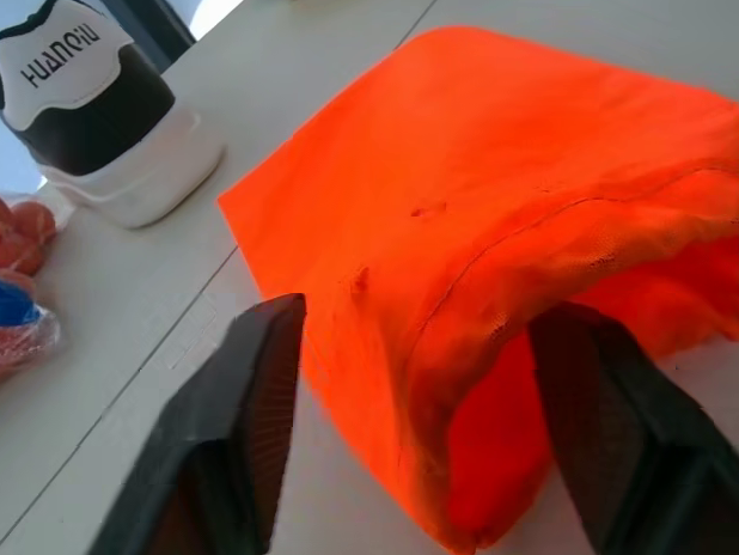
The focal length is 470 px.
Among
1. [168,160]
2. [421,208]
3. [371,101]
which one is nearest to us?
[421,208]

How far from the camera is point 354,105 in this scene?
21.3 centimetres

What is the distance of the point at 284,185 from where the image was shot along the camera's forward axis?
219 millimetres

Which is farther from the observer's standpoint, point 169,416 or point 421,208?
point 421,208

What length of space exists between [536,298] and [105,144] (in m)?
0.273

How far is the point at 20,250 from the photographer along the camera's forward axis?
0.333 m

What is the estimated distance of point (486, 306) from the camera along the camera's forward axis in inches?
3.09

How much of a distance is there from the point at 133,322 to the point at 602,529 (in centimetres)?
21.7

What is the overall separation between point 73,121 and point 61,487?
0.191 m

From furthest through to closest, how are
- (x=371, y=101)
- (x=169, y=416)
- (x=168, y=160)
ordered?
1. (x=168, y=160)
2. (x=371, y=101)
3. (x=169, y=416)

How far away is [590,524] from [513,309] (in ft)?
0.117

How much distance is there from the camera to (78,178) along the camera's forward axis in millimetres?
283

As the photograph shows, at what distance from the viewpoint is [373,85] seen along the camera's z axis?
21.3 centimetres

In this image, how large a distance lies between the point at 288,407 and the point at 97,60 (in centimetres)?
26.1

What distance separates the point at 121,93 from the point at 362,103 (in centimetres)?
15.2

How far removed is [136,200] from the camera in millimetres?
284

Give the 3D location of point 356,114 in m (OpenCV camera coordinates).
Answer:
(-0.006, -0.072, 0.208)

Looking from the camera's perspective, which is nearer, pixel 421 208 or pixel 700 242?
pixel 700 242

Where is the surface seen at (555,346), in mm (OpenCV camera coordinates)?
(33, 12, 83)

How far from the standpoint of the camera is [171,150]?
0.285m

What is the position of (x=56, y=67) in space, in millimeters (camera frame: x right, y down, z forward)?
(-165, -111, 246)

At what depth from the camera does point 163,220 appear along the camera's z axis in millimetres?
292

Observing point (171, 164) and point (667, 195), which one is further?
point (171, 164)
